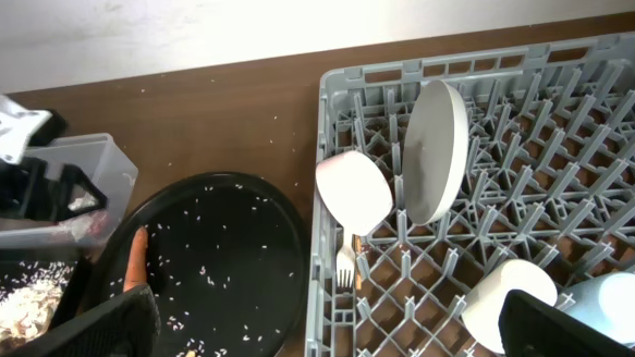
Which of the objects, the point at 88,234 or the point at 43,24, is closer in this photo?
the point at 88,234

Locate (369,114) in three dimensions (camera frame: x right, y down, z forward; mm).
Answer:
(96, -117, 647)

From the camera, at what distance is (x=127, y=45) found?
0.801m

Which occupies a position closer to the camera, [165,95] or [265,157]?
[265,157]

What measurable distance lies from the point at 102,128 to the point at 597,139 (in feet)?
3.044

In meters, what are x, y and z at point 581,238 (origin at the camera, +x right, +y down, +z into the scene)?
(0.345, 0.079, 0.453)

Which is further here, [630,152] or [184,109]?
[184,109]

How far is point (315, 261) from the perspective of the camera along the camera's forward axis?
1.403ft

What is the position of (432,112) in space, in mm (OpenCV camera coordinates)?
(148, -84, 449)

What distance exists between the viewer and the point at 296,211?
0.561 metres

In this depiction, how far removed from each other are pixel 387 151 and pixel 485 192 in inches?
6.48

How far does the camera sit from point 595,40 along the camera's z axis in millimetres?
527

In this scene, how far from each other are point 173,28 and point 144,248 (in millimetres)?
475

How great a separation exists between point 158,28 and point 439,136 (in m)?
0.655

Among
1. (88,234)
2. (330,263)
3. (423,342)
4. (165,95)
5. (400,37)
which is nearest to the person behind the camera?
(423,342)

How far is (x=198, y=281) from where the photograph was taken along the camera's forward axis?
21.38 inches

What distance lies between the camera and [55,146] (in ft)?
2.135

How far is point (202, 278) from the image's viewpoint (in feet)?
1.786

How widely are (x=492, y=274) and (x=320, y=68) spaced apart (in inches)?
21.46

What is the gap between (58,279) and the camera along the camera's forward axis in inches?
23.52

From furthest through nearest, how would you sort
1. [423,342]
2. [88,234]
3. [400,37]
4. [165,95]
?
1. [165,95]
2. [400,37]
3. [88,234]
4. [423,342]

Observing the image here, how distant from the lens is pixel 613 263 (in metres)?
0.435

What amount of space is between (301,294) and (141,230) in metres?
0.303
